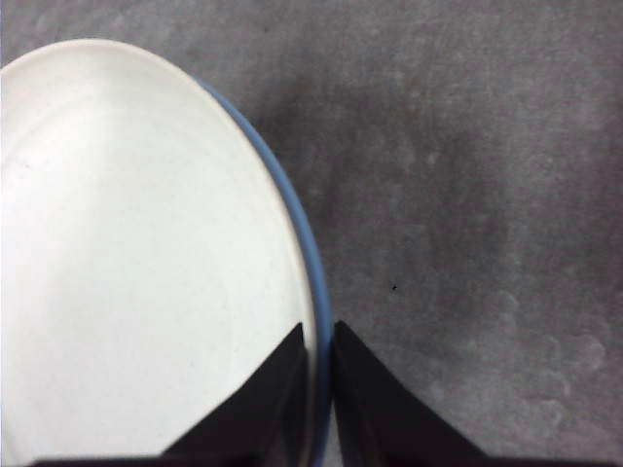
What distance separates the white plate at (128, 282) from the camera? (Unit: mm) 166 mm
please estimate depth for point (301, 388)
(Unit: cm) 10.0 cm
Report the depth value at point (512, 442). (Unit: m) 0.188 m
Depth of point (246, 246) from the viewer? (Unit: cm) 14.5 cm
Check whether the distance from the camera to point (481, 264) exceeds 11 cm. yes
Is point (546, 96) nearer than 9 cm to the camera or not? no
